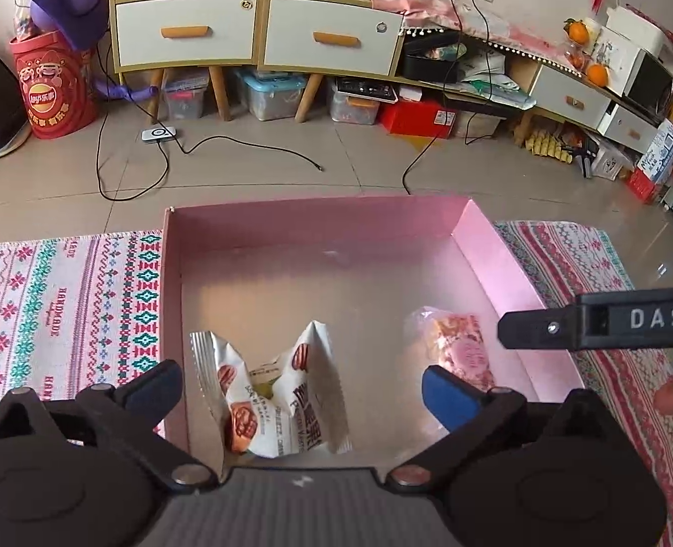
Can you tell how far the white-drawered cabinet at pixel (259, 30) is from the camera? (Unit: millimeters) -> roughly 803 mm
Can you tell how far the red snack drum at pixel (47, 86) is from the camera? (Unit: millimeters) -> roughly 731 mm
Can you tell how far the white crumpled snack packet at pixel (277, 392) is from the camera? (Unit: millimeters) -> roughly 162 mm
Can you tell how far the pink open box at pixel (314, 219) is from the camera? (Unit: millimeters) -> roughly 283 mm
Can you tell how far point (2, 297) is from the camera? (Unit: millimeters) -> roughly 202 mm
